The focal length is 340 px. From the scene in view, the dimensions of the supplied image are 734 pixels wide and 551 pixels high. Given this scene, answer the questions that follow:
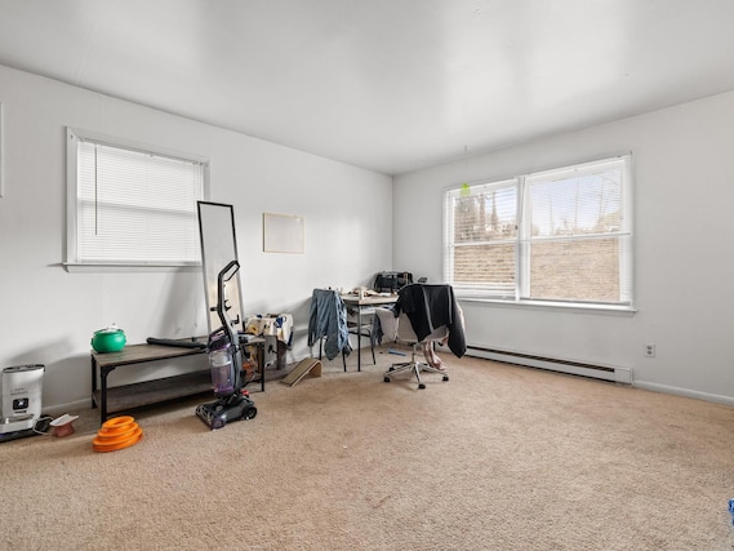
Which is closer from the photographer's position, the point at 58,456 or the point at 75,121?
the point at 58,456

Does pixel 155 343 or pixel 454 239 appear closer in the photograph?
pixel 155 343

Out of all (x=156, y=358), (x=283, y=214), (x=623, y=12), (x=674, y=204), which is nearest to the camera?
(x=623, y=12)

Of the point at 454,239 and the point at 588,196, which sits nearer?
the point at 588,196

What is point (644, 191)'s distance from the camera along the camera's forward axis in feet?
10.8

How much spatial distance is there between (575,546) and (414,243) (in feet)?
13.8

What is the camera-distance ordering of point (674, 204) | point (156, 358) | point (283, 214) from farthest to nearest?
1. point (283, 214)
2. point (674, 204)
3. point (156, 358)

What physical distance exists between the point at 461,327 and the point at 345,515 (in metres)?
2.16

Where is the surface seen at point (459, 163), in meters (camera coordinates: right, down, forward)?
(1.28, -1.55, 4.73)

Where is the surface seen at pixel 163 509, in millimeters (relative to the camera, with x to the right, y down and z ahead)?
(-983, 1126, 1655)

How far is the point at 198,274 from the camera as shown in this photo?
3458 millimetres

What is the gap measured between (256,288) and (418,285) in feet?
6.12

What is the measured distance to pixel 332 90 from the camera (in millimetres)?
2889

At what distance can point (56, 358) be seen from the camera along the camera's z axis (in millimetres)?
2729

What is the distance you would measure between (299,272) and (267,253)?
51 cm

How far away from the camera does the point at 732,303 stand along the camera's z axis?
9.48 ft

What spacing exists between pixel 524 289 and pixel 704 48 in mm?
2566

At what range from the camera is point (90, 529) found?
5.00ft

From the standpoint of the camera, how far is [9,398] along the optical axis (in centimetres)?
236

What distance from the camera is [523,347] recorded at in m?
4.12

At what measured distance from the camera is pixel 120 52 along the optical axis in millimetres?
2362

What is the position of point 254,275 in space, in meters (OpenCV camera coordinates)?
(-1.28, 0.00, 3.90)

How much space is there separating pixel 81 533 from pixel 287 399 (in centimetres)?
167
